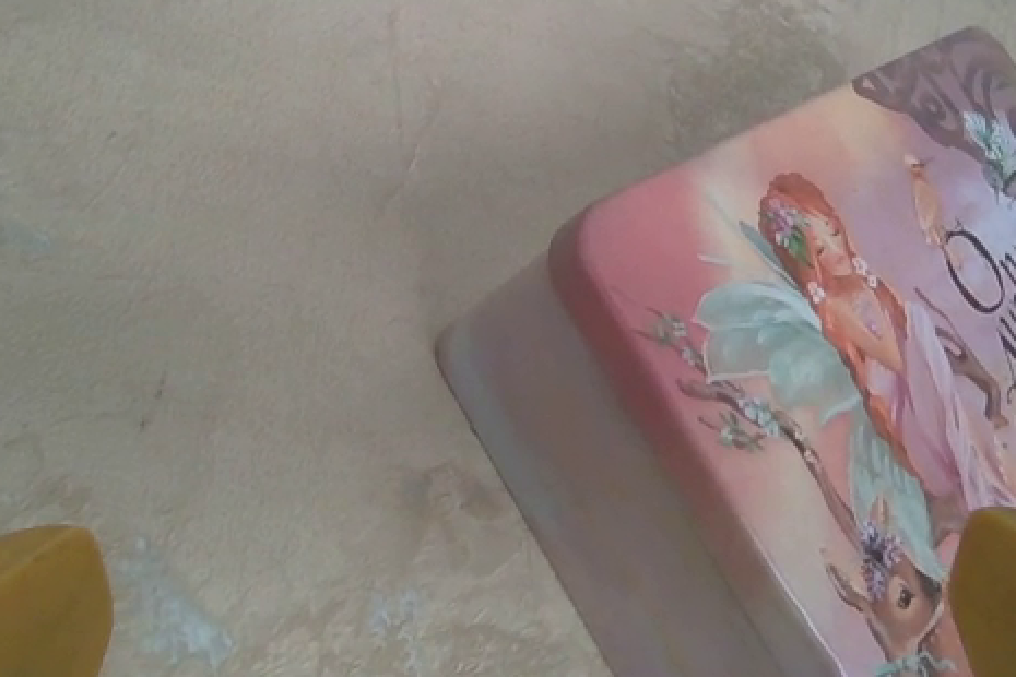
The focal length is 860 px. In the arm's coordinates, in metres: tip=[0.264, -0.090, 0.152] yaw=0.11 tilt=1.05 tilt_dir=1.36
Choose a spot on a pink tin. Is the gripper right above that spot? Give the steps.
Pink tin: at (879, 319)
Going straight down, the gripper lands at: (233, 636)
Error right in the picture ≈ 0.136 m
Error up in the picture ≈ 0.078 m
Picture right, in the arm's axes = (cos(yaw), sin(yaw)) = (cos(0.11), sin(0.11)) = (0.994, 0.110)
Picture up, in the arm's axes = (-sin(yaw), cos(yaw)) = (-0.110, 0.994)
Move = error right × picture right + error up × picture up = 0.136 × (0.994, 0.110) + 0.078 × (-0.110, 0.994) = (0.127, 0.092) m
Target = tip + move = (0.264, -0.090) + (0.127, 0.092) = (0.391, 0.002) m
Distance to move = √(0.127² + 0.092²) = 0.157 m
Lined up (within 0.02 m)? 0.157 ≥ 0.02, so no
